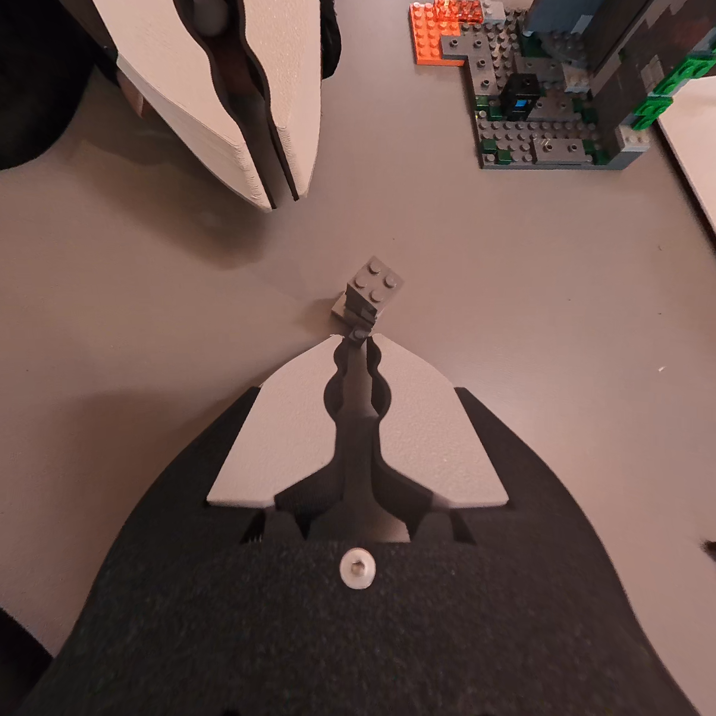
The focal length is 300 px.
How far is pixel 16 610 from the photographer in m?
0.122

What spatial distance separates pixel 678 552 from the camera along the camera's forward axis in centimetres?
14.8

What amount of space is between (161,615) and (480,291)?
175 mm

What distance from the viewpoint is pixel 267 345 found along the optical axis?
153 millimetres

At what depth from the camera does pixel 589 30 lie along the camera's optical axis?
0.640 ft

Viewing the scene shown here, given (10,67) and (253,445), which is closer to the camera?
(253,445)

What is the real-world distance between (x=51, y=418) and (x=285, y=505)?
145 mm

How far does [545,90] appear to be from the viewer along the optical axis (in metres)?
0.197

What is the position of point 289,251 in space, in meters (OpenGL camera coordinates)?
(-0.038, 0.058, -0.164)

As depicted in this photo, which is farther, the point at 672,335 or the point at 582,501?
the point at 672,335

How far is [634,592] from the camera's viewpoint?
0.467 feet

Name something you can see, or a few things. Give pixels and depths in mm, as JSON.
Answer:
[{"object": "partly built lego model", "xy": [515, 133], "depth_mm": 189}]

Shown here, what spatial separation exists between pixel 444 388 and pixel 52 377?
6.98 inches

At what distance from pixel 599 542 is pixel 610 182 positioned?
230mm

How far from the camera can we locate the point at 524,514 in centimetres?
6.1

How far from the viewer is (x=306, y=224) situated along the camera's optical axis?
16.9cm

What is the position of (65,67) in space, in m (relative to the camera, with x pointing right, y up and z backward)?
(-0.159, 0.158, -0.163)

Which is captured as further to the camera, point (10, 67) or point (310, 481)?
point (10, 67)
